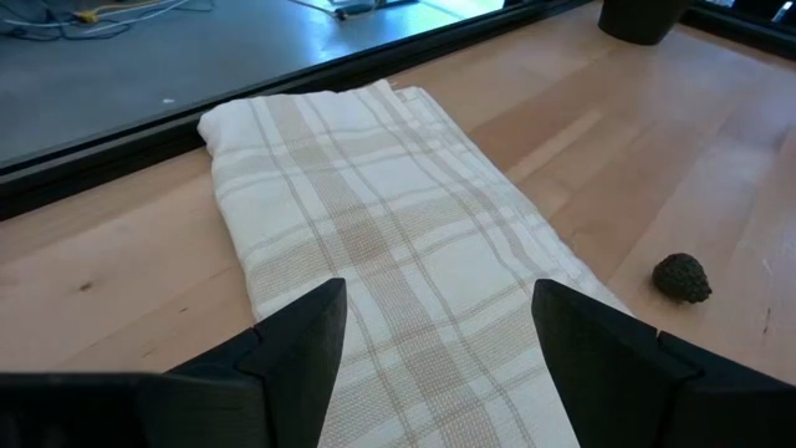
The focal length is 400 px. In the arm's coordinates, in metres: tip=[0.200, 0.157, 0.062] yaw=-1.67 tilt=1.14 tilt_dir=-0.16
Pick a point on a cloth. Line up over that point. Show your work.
Cloth: pixel (366, 198)
Going straight down, the gripper lands at: (401, 409)
Error right in the image ≈ -0.023 m
Error up in the image ≈ 0.115 m
Image right, in the arm's axes = (cos(yaw), sin(yaw)) = (cos(-1.67), sin(-1.67)) = (-0.099, -0.995)
Image up, in the arm's axes = (-sin(yaw), cos(yaw)) = (0.995, -0.099)
Move = error right × image right + error up × image up = -0.023 × (-0.099, -0.995) + 0.115 × (0.995, -0.099) = (0.117, 0.011) m
Goal = tip + move = (0.200, 0.157) + (0.117, 0.011) = (0.317, 0.168) m
Length of the move = √(0.117² + 0.011²) = 0.118 m
Lined up before the move (within 0.02 m)? 0.118 ≥ 0.02, so no
